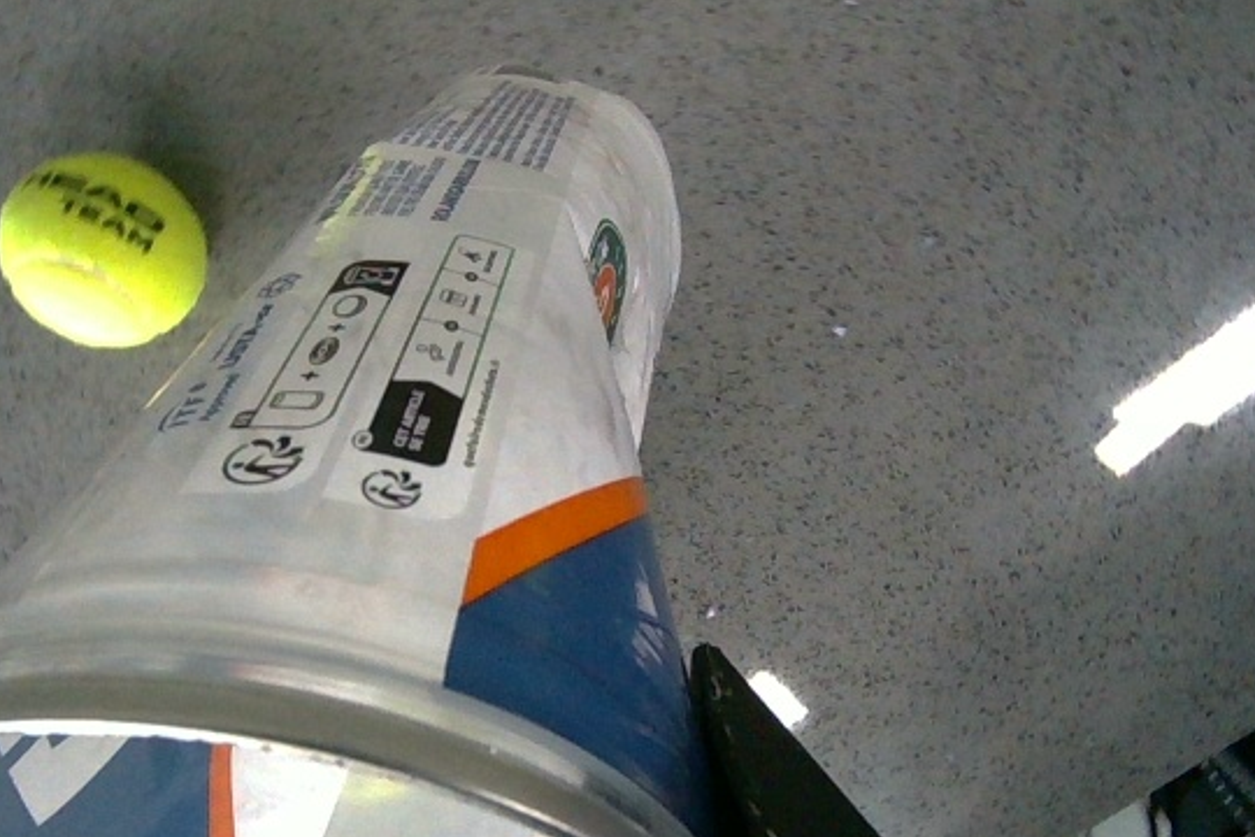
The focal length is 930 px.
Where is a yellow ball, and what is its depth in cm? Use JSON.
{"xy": [101, 245], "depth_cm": 30.7}
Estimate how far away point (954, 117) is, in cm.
31.6
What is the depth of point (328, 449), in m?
0.078
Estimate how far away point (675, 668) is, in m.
0.086
